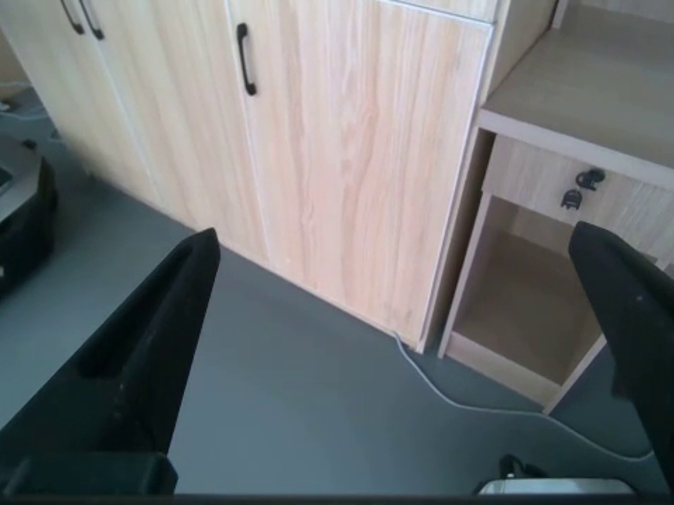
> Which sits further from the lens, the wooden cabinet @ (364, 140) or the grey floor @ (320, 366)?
grey floor
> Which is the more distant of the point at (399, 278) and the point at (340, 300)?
point at (340, 300)
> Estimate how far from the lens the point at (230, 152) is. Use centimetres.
89.8
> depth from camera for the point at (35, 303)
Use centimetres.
107.8
